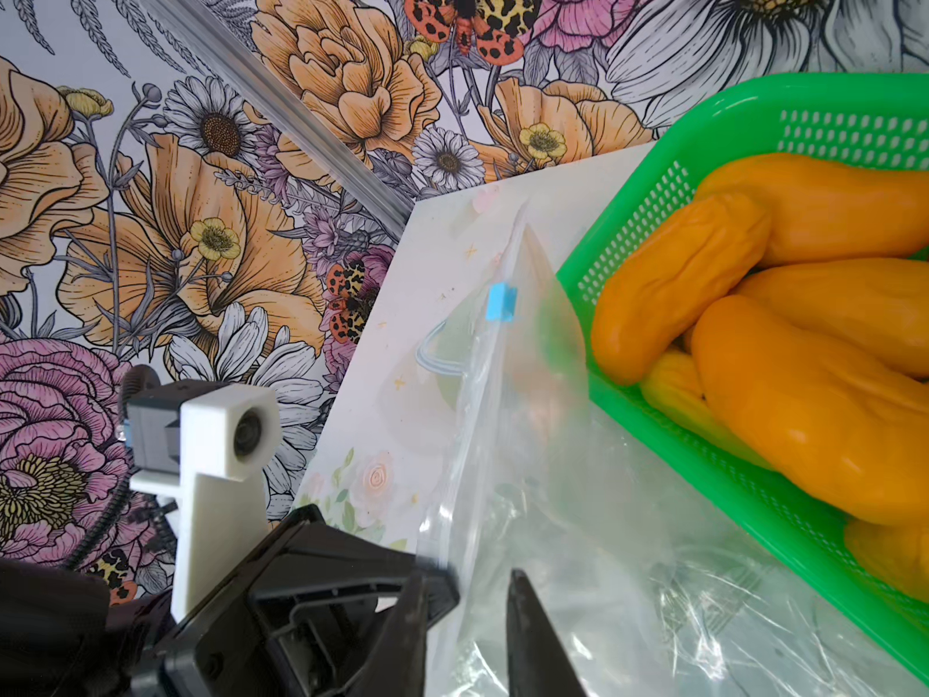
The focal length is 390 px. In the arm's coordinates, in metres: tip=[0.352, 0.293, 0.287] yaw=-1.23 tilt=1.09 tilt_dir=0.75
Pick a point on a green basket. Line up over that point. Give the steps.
Green basket: pixel (922, 105)
Where the gripper would land: (690, 589)
Gap right in the picture ≈ 0.200 m
Gap up in the picture ≈ 0.244 m
Picture right, in the arm's axes = (cos(yaw), sin(yaw)) = (cos(-1.23), sin(-1.23)) = (0.334, -0.942)
Picture up, in the arm's axes = (-sin(yaw), cos(yaw)) = (0.942, 0.334)
Move = gap right × picture right + gap up × picture up = 0.200 × (0.334, -0.942) + 0.244 × (0.942, 0.334) = (0.297, -0.107) m
New position = tip + move = (0.352, 0.293) + (0.297, -0.107) = (0.649, 0.186) m
Length of the move = √(0.297² + (-0.107)²) = 0.316 m
Lined up before the move (within 0.02 m)? 0.316 ≥ 0.02, so no
